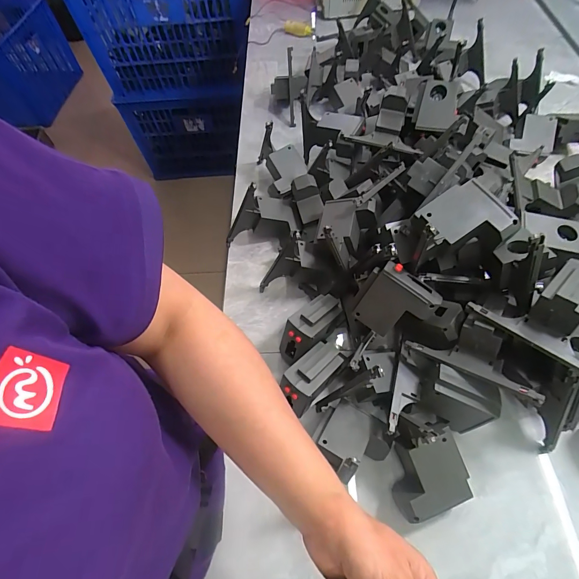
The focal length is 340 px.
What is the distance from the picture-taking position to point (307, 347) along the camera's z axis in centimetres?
43.5

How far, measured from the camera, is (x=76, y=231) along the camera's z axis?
0.597 ft

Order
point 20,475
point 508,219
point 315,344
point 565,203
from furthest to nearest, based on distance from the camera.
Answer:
1. point 565,203
2. point 315,344
3. point 508,219
4. point 20,475

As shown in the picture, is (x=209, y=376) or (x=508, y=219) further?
(x=508, y=219)

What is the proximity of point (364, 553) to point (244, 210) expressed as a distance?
44.5 centimetres

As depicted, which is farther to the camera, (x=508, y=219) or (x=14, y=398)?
(x=508, y=219)

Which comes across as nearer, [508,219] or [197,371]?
[197,371]

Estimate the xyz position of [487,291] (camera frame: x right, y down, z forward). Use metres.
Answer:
(0.237, 0.003, 0.412)

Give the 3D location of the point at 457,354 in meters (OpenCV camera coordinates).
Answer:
(0.191, 0.074, 0.390)

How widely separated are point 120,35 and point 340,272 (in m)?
1.62

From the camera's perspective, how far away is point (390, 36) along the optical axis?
77.8 centimetres

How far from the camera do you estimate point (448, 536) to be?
0.38m

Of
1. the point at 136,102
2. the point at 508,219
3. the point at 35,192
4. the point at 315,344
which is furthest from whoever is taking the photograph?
the point at 136,102

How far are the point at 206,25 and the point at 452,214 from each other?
142.3 cm

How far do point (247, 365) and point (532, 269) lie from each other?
298 mm

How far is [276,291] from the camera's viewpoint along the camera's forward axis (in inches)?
21.46

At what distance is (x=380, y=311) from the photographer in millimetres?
411

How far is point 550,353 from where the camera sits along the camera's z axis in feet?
1.09

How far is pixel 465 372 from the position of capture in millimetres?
374

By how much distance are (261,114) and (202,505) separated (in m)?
0.77

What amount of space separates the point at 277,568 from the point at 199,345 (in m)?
0.29

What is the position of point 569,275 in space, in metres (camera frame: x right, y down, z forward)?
(0.283, -0.014, 0.347)

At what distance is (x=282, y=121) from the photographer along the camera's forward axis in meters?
0.77
